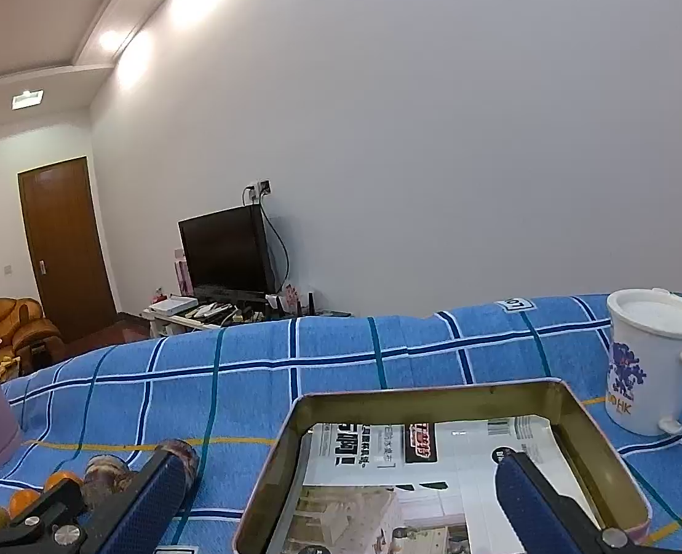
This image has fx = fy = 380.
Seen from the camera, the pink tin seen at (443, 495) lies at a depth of 20.3 cm.
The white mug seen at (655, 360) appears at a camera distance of 19.8 cm.
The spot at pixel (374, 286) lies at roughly 158.1 cm from the camera.
